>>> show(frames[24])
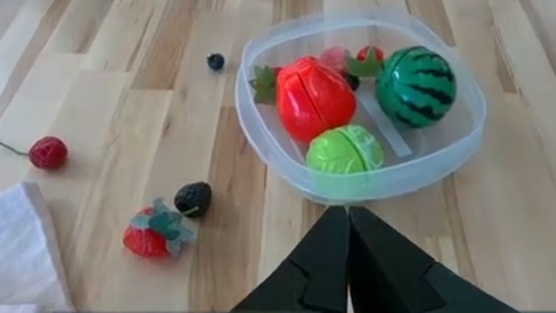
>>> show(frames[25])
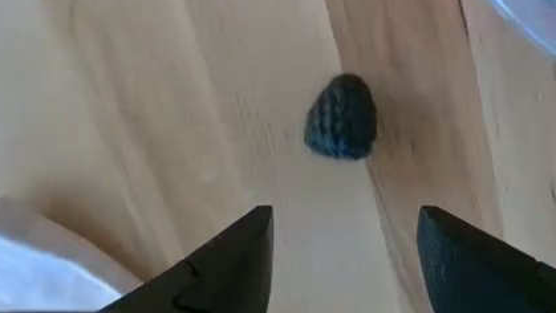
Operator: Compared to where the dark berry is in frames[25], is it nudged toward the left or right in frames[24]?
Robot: Left
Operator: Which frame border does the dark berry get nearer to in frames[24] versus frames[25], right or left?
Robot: Left
